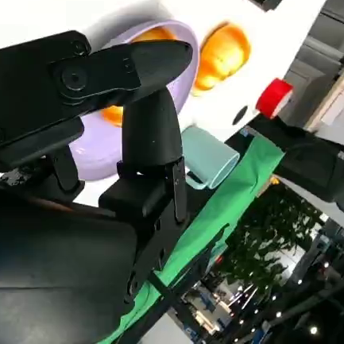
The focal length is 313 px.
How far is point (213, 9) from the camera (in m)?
0.367
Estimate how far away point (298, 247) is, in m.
4.222
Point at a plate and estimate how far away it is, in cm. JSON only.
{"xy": [91, 161], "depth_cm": 35.9}
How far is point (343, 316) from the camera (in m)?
4.385
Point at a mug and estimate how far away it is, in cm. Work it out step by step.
Location: (206, 161)
Opposite edges: (192, 172), (215, 138)
Span in pixels = sqrt((215 - 192)^2 + (172 - 138)^2) = 41 px
Real span: about 7.2 cm
Distance from the camera = focal length * real span / span in pixels = 313 * 7.2 / 41 = 55.0 cm
